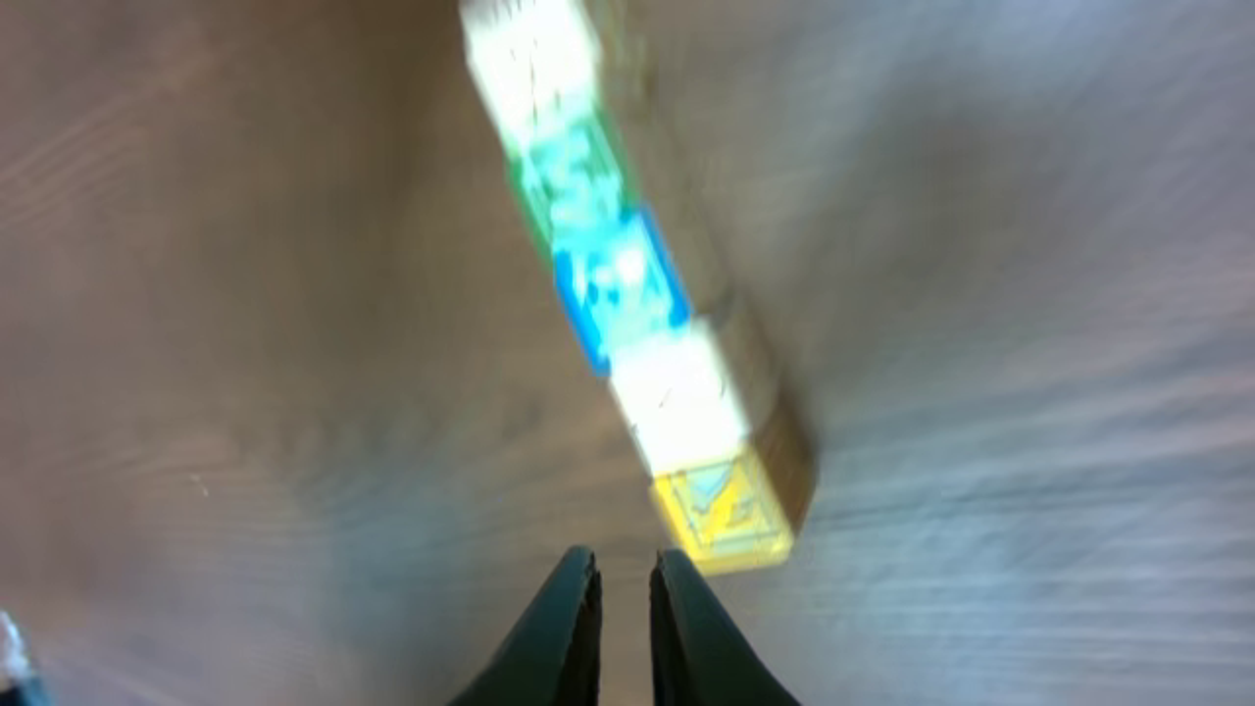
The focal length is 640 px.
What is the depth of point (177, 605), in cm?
39.5
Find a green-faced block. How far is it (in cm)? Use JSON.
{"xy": [569, 175], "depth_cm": 15.5}
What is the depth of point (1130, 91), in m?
0.128
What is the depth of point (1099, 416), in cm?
14.7
